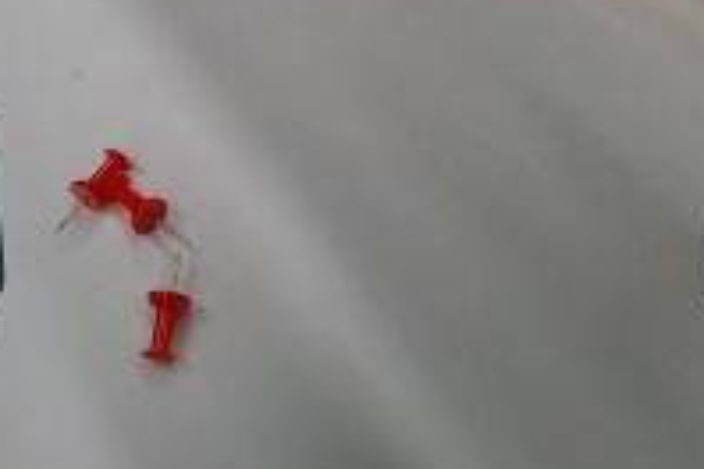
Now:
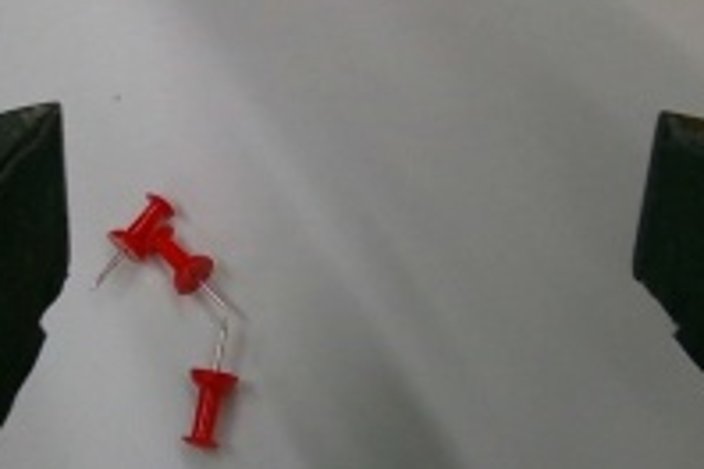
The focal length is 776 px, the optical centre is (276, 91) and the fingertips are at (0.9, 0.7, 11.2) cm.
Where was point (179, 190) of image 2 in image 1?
[135, 147]
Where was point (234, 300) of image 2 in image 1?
[187, 236]
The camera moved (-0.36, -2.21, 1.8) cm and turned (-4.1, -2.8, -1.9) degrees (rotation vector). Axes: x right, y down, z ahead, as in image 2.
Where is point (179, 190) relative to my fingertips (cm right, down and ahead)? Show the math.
In image 1: (135, 147)
Lens distortion: small
With the camera's turn undone = (135, 147) rotated by (4.1, 2.8, 1.9) degrees = (173, 87)
Parallax in y = 87 − 190 = -103 px
Pixels from centre = 87 − 91 = -4 px
Depth = (focal length × move down − pixels from centre × move ahead) ÷ parallax = (776 × (-2.21) − (-4) × 1.8) ÷ (-103) = (-1714.96 − (-7.2)) ÷ (-103) = -1707.76 ÷ (-103) = 16.6 cm
Right of the camera = (x − centre x) × depth ÷ focal length = (179 − 276) × 16.6 ÷ 776 = -2.1 cm
Down from the camera = (y − centre y) × depth ÷ focal length = (190 − 91) × 16.6 ÷ 776 = 2.1 cm
Offset = (right, down, depth) − fingertips = (-2.1, 2.1, 16.6) − (0.9, 0.7, 11.2) = (-3.0, 1.4, 5.4) cm
Between the fingers? no
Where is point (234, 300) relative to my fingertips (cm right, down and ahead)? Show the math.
In image 1: (187, 236)
Lens distortion: small
With the camera's turn undone = (187, 236) rotated by (4.1, 2.8, 1.9) degrees = (222, 176)
Parallax in y = 176 − 300 = -124 px
Pixels from centre = 176 − 91 = 85 px
Depth = (focal length × move down − pixels from centre × move ahead) ÷ parallax = (776 × (-2.21) − 85 × 1.8) ÷ (-124) = (-1714.96 − 153) ÷ (-124) = -1867.96 ÷ (-124) = 15.1 cm
Right of the camera = (x − centre x) × depth ÷ focal length = (234 − 276) × 15.1 ÷ 776 = -0.8 cm
Down from the camera = (y − centre y) × depth ÷ focal length = (300 − 91) × 15.1 ÷ 776 = 4.1 cm
Offset = (right, down, depth) − fingertips = (-0.8, 4.1, 15.1) − (0.9, 0.7, 11.2) = (-1.7, 3.4, 3.9) cm
Between the fingers? no
